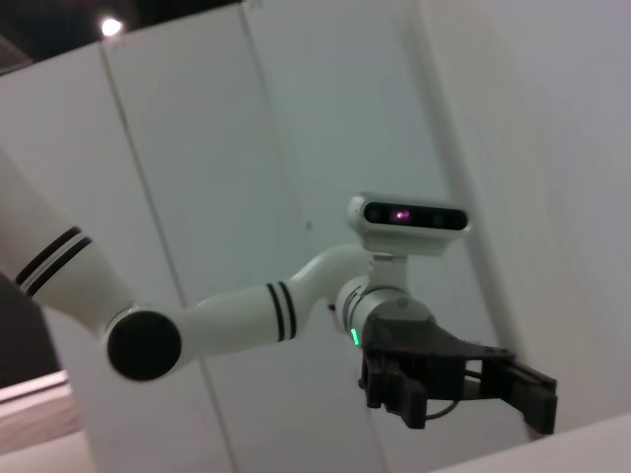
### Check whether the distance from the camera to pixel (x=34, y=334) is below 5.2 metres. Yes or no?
yes

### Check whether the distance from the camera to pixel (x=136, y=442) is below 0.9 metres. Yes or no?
no

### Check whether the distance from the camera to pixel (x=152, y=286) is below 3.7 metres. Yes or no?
yes

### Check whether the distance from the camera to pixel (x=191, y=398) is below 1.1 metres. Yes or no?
no

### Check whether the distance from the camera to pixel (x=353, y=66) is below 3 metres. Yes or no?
yes

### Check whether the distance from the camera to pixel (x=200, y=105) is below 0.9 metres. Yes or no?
no

